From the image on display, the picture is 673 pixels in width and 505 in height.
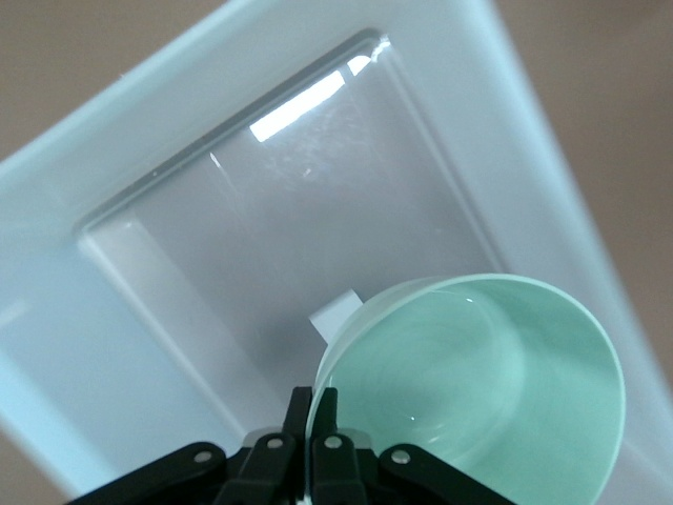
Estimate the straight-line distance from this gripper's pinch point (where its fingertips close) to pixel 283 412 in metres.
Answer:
0.129

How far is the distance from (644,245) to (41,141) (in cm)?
32.7

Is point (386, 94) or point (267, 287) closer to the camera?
point (386, 94)

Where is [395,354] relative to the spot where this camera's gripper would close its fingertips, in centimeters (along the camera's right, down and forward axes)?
(3.5, -2.0, 1.2)

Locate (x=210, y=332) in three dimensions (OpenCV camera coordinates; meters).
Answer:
(-0.085, 0.050, 0.267)

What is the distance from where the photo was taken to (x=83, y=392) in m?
0.223

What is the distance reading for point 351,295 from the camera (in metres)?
0.260

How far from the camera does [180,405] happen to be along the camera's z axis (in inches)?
10.27

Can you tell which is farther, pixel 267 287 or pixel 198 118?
pixel 267 287

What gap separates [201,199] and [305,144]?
7.1 centimetres

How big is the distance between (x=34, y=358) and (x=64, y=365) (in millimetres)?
15

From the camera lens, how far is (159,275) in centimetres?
25.7

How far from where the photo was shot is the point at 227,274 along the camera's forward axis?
258mm

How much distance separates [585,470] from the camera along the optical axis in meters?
0.147

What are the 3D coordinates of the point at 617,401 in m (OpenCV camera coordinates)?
(0.098, 0.051, 0.142)

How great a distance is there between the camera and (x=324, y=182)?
24.6 centimetres

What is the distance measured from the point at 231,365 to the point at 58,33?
8.63 inches

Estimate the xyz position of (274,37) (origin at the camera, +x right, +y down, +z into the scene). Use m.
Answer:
(-0.029, -0.097, 0.179)

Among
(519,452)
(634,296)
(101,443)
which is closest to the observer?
(519,452)

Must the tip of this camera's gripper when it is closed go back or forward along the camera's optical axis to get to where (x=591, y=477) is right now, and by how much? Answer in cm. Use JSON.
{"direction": "back", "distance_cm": 2.0}

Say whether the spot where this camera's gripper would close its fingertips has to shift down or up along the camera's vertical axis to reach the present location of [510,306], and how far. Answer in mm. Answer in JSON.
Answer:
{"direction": "up", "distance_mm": 42}

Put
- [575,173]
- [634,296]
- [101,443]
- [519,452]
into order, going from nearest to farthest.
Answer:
1. [519,452]
2. [101,443]
3. [575,173]
4. [634,296]

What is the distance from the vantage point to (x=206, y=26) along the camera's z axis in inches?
5.29

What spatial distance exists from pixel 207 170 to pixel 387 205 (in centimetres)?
11.0

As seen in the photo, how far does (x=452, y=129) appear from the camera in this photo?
0.242 m

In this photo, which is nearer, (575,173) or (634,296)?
(575,173)

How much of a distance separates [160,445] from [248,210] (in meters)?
0.147
